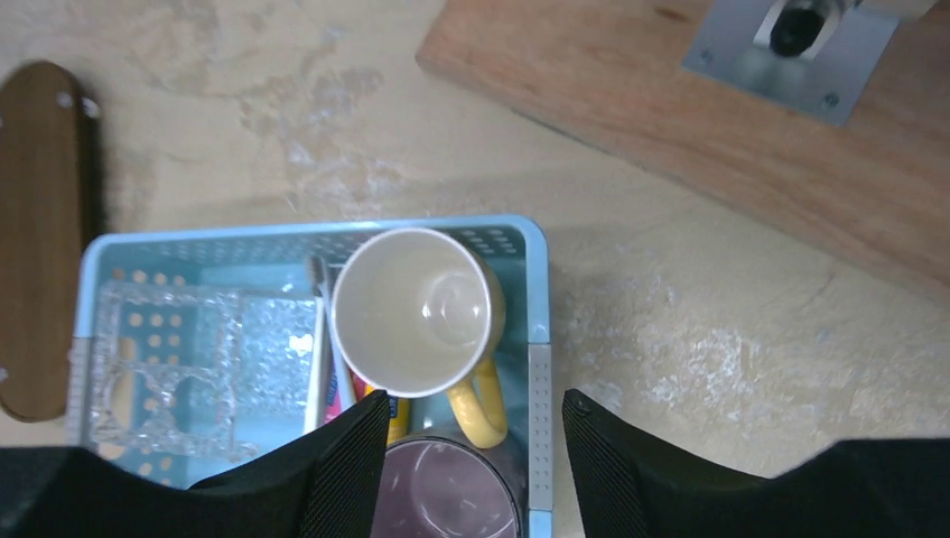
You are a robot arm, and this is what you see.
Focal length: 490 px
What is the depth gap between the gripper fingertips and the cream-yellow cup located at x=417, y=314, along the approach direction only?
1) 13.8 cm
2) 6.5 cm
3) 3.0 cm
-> 1) 13.8 cm
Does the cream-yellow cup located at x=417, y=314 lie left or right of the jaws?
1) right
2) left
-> 2) left
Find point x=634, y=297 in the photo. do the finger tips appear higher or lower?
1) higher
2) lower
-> 2) lower
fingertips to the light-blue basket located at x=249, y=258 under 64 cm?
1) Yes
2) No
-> 1) Yes
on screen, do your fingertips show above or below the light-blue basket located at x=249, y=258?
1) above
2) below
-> 2) below
